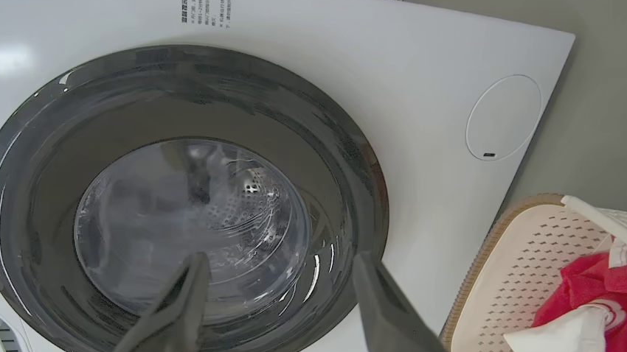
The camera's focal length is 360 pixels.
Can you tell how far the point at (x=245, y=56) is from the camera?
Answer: 0.326 meters
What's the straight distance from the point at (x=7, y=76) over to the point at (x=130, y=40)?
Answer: 0.125 meters
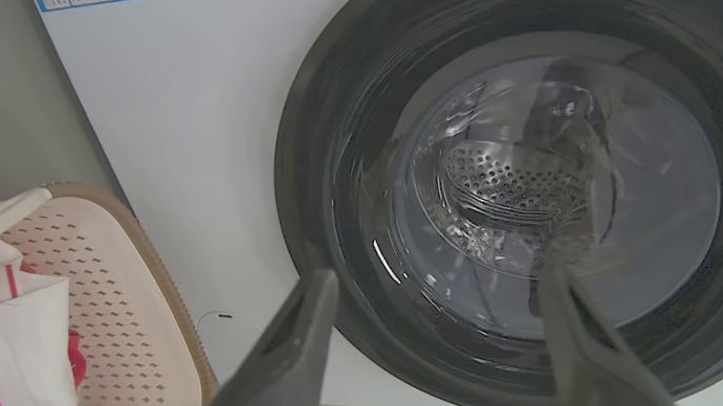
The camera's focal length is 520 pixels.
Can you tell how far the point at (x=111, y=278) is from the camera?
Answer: 0.484 meters
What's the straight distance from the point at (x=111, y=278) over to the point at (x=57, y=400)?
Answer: 0.106 meters
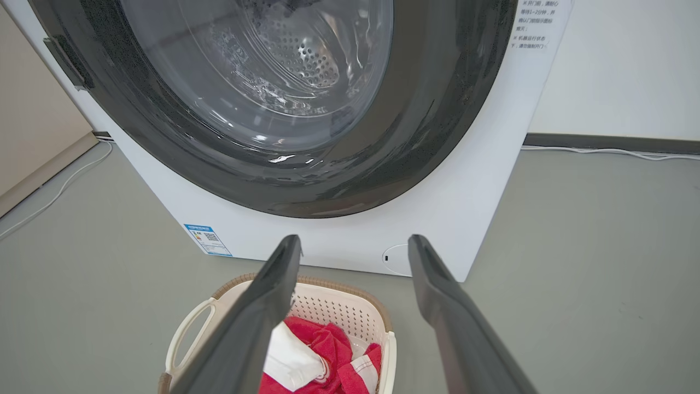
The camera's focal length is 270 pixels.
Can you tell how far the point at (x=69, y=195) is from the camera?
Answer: 0.920 meters
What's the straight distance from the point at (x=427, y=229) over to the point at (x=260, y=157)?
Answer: 0.283 meters
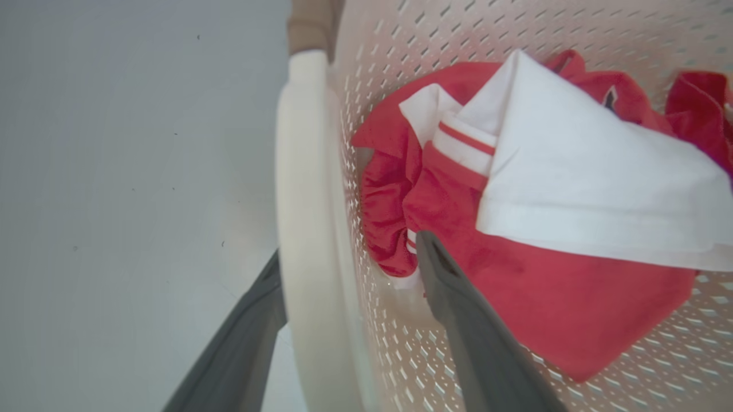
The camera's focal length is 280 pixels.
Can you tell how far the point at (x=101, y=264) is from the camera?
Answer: 0.188 meters
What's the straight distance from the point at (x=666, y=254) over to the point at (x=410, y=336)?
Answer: 0.143 meters
